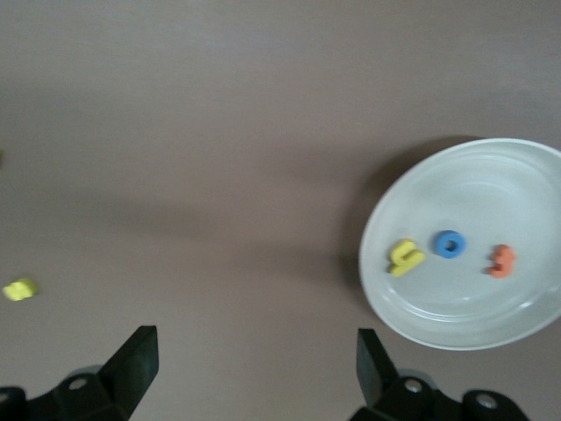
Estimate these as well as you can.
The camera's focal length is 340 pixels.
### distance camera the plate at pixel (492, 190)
286 mm

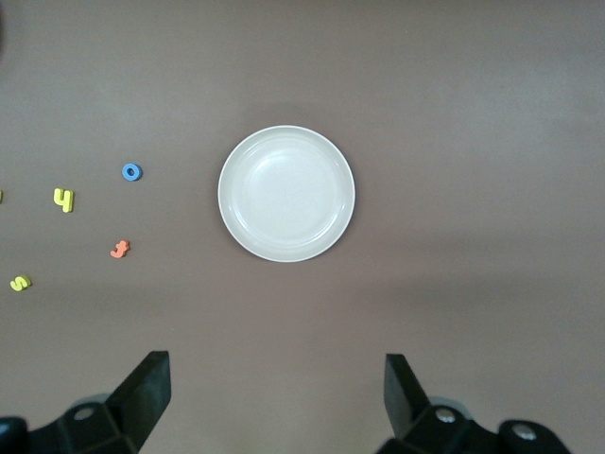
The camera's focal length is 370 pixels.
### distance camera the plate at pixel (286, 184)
547 mm

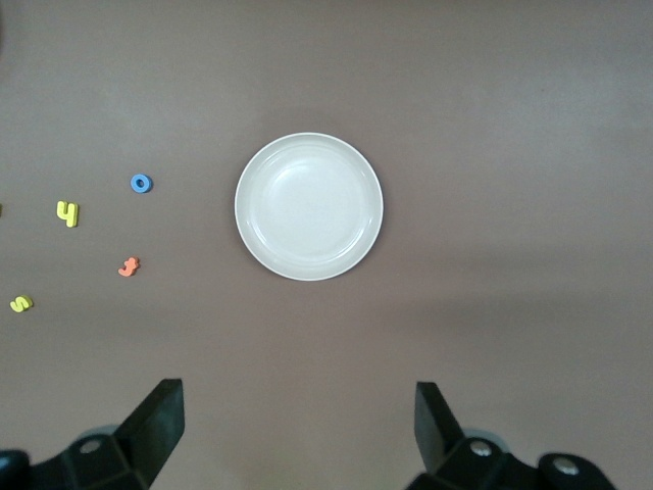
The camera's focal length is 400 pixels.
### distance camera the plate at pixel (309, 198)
545 mm

